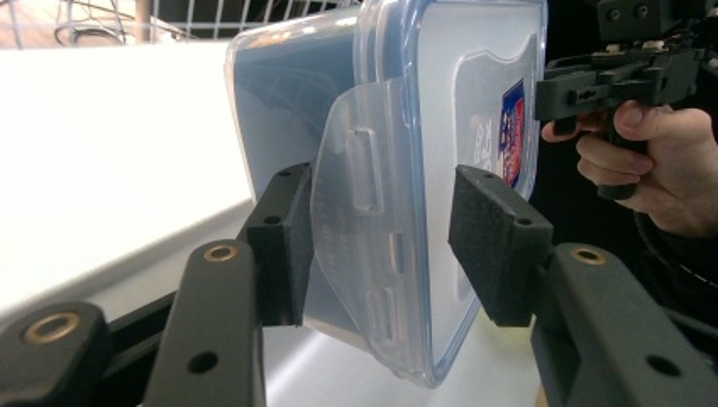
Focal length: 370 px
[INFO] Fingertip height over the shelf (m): 0.241
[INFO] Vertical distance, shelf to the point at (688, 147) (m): 0.267
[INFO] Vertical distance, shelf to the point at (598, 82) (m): 0.280
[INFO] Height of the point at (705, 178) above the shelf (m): 0.254
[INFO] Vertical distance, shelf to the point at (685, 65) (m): 0.306
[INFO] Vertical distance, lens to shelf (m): 0.304
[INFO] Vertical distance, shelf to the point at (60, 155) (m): 0.000
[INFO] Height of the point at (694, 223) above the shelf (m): 0.220
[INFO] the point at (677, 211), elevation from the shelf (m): 0.223
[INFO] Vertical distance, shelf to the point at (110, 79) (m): 0.000
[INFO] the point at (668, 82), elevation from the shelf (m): 0.295
